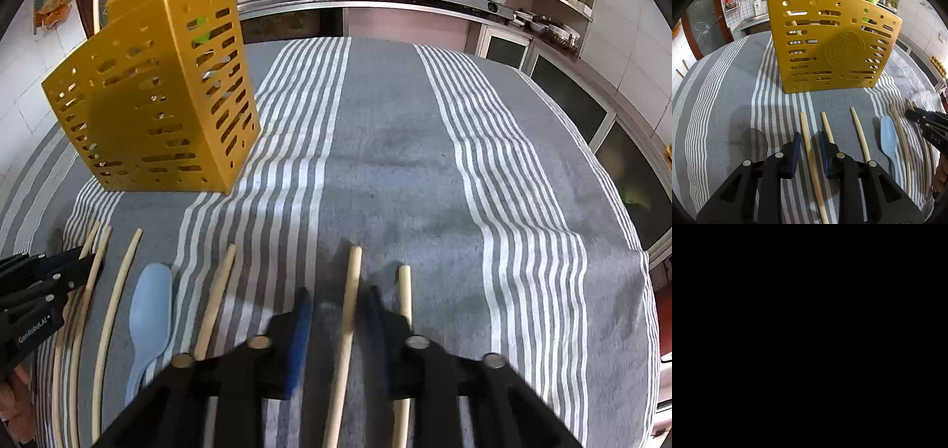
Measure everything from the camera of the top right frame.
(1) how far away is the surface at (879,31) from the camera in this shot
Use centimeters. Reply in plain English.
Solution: 7.7 centimeters from the camera.
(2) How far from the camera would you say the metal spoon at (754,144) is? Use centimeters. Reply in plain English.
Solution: Around 10.8 centimeters.
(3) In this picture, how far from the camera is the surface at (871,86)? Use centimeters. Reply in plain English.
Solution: Somewhere near 15.7 centimeters.
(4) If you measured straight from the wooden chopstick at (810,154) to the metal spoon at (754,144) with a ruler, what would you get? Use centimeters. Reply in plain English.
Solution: Around 6.5 centimeters.
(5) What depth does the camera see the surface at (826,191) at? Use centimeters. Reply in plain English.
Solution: The camera is 8.7 centimeters from the surface at (826,191).
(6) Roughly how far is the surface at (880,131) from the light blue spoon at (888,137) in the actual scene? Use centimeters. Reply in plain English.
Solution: They're about 1.7 centimeters apart.
